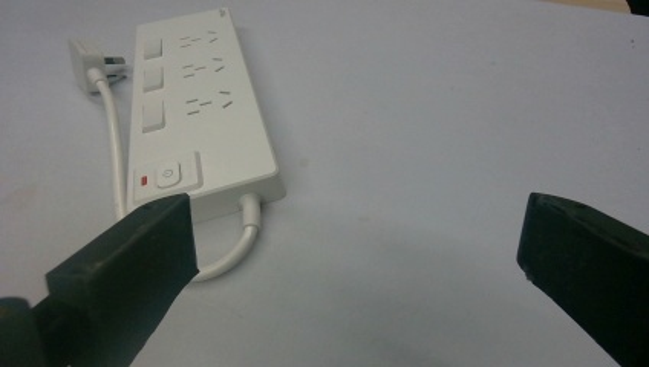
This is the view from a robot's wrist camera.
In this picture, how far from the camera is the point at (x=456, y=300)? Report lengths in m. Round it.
It's 0.17 metres away.
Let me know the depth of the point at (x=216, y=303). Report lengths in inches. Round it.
7 inches from the camera.
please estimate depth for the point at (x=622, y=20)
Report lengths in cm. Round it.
31 centimetres.
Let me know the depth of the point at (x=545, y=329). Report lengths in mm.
157 millimetres, roughly.
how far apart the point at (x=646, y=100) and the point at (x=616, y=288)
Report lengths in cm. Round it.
I get 27 centimetres.
